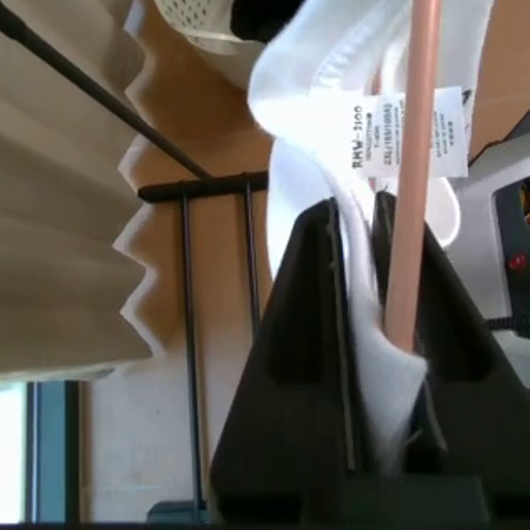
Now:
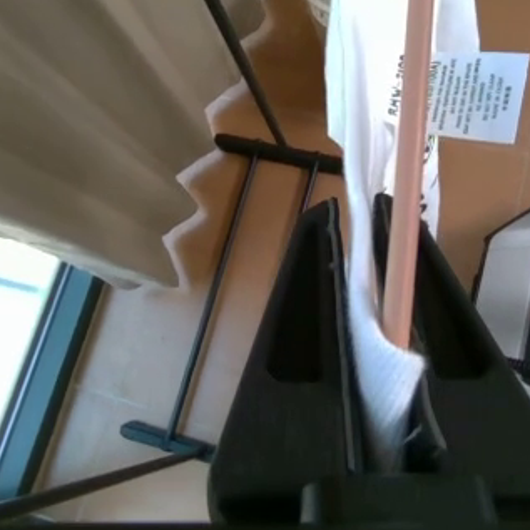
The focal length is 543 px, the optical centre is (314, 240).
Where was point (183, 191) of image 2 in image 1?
[125, 259]
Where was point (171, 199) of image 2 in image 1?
[117, 274]
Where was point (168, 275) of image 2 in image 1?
[138, 348]
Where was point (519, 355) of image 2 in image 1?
[506, 312]
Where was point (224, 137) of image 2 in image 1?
[148, 190]
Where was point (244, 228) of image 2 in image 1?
[199, 273]
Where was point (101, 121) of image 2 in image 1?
[7, 229]
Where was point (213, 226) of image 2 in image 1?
[167, 280]
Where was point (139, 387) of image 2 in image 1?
[151, 469]
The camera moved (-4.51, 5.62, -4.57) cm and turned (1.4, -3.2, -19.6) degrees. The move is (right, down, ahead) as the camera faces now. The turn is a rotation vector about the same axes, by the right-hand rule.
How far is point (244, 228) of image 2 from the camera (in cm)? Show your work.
Match in image 1: (199, 273)
Lens distortion: small
Without the rotation = (199, 273) rotated by (-1.4, 3.2, 19.6) degrees = (223, 251)
Shift in y = 251 - 228 = 23 px
Pixels from centre = 251 - 240 = 11 px
Depth = (focal length · move down - pixels from centre · move ahead) / shift = (543 · 5.62 - 11 · (-4.57)) / 23 = (3051.66 - (-50.27)) / 23 = 3101.93 / 23 = 134.9 cm
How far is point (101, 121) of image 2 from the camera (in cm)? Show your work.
Match in image 1: (7, 229)
Lens distortion: small
Without the rotation = (7, 229) rotated by (-1.4, 3.2, 19.6) degrees = (64, 148)
Shift in x = 64 - 101 = -37 px
Pixels from centre = 64 - 314 = -250 px
Depth = (focal length · move right - pixels from centre · move ahead) / shift = (543 · (-4.51) - (-250) · (-4.57)) / (-37) = (-2448.93 - 1142.5) / (-37) = -3591.43 / (-37) = 97.1 cm
